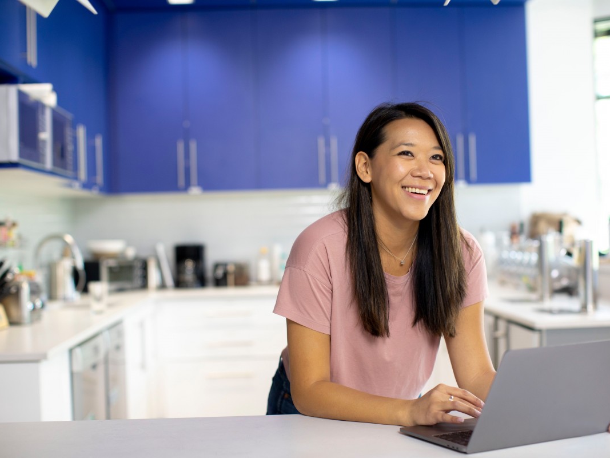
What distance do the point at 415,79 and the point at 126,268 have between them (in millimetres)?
2265

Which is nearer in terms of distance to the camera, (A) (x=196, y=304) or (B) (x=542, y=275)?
(B) (x=542, y=275)

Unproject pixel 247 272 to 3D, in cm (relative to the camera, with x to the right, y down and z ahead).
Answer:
(-40, 30, 441)

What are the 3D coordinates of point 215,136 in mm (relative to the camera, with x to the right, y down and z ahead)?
(-591, -608, 4161)

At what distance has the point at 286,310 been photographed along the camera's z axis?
4.41 feet

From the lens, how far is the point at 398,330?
1476 mm

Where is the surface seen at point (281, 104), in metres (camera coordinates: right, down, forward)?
(-0.15, -0.82, 4.17)

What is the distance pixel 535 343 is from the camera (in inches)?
97.2

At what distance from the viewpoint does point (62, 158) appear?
300 centimetres

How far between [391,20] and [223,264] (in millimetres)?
1988

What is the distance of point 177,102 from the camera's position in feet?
13.7

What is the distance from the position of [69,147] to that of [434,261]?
2.24 m

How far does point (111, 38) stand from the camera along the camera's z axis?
13.7 ft

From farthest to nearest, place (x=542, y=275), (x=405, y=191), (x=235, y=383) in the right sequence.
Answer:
(x=235, y=383) → (x=542, y=275) → (x=405, y=191)

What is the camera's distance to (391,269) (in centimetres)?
153

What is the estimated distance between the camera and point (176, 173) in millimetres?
4157

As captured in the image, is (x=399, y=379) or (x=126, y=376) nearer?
(x=399, y=379)

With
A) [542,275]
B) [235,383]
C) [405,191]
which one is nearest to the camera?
[405,191]

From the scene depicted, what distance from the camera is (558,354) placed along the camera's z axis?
0.94 meters

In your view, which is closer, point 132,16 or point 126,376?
point 126,376

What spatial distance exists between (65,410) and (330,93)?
2675mm

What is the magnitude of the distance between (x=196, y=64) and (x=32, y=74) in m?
1.53

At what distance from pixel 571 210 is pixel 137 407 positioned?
10.1 ft
